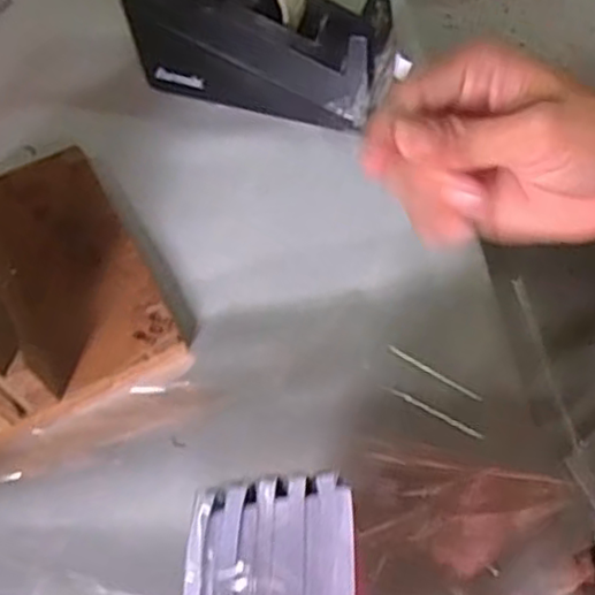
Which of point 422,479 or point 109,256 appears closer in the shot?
point 422,479

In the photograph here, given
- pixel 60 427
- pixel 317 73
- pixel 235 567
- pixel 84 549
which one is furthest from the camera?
pixel 317 73

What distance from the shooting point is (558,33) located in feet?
5.888

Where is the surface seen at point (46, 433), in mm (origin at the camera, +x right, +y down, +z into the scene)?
(-164, 90, 514)

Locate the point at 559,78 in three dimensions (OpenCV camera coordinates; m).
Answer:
(0.097, -0.081, 0.281)

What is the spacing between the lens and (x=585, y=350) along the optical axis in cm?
139.1

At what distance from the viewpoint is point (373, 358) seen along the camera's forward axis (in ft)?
1.675

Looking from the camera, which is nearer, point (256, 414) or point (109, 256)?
point (256, 414)

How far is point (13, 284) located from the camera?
550 millimetres

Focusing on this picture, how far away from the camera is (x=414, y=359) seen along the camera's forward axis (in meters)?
0.508

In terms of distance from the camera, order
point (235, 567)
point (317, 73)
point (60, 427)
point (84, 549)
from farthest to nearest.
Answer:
point (317, 73)
point (60, 427)
point (84, 549)
point (235, 567)

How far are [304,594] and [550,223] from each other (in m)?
0.181

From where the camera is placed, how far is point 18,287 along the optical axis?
0.549 m

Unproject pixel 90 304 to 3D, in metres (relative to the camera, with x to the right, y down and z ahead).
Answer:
(-0.141, 0.006, 0.539)

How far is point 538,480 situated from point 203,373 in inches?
9.08

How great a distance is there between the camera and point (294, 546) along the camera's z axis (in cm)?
26.4

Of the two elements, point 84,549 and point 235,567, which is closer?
point 235,567

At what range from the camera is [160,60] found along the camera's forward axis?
63.2cm

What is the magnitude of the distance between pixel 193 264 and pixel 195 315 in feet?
0.152

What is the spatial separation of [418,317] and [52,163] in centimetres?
30.7

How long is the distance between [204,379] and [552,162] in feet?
1.001

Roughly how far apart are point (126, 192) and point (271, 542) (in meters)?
0.399

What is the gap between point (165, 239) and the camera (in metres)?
0.586
